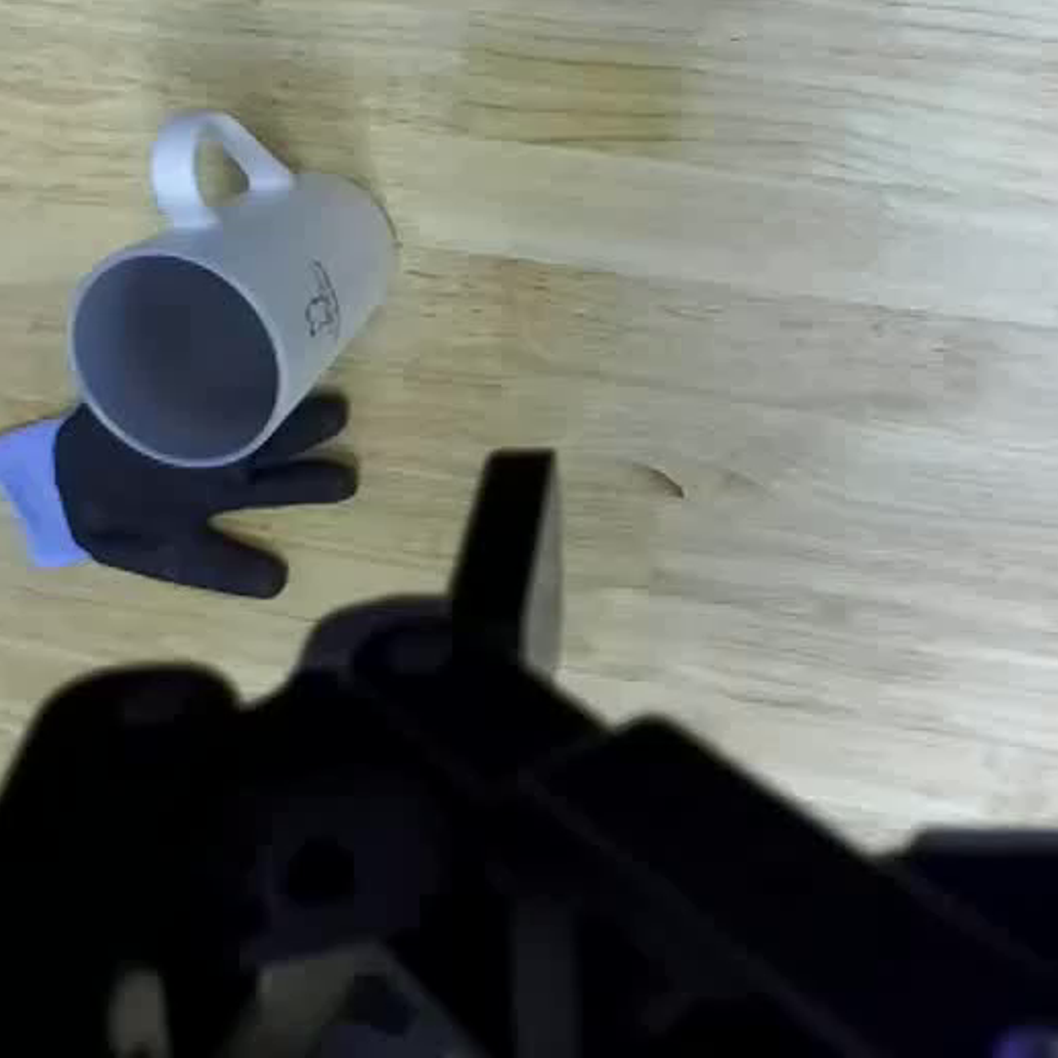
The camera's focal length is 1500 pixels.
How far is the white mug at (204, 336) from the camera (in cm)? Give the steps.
True size: about 12.4 cm
Edges: (143, 450), (293, 173)
Size in the image = sqrt((293 - 143)^2 + (450 - 173)^2) = 315 px
Distance from the camera = focal length * true size / size in the image = 1500 * 12.4 / 315 = 59.0 cm
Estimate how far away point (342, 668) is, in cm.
11.4
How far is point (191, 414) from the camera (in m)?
0.572
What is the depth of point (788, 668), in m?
0.684
